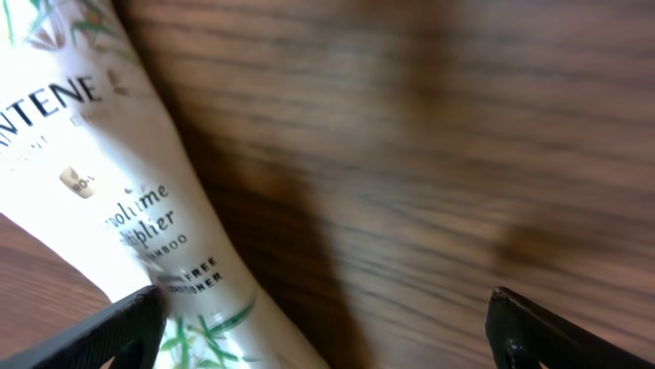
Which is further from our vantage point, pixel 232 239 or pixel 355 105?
pixel 232 239

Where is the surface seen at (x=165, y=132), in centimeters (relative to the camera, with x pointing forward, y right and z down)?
(9.9, -4.7, -1.5)

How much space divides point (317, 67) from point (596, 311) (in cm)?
11.5

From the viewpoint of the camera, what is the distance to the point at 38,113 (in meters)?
0.08

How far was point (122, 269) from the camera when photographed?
100 mm

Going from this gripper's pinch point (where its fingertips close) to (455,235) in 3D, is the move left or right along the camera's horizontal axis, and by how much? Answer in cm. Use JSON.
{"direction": "right", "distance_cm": 4.2}

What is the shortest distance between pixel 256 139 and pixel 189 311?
55 mm

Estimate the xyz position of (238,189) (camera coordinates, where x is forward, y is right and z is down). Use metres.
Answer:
(0.114, -0.029, 0.002)

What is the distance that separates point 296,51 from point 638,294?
0.12m

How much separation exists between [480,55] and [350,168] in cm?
4.6

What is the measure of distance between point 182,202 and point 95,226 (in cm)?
2.5

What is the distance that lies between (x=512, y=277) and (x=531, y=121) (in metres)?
0.05

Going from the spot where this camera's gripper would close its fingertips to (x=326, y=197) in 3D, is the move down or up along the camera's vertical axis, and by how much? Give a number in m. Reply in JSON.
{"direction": "up", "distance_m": 0.030}

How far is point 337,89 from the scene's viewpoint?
0.09 metres

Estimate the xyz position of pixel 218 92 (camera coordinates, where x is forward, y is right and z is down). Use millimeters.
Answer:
(102, -33, -28)

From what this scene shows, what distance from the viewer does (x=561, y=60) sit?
0.08 meters

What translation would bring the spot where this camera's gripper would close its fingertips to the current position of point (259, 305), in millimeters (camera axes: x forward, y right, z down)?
(13, -21, 5)

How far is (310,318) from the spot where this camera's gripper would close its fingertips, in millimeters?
40

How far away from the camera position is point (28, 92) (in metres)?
0.08

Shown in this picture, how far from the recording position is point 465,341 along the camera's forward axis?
12.0 cm

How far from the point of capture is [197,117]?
107 millimetres

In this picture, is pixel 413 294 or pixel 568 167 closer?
pixel 568 167

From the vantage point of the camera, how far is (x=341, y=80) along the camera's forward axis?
0.09m

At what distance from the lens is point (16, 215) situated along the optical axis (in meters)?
0.10

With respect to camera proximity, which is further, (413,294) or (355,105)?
(413,294)
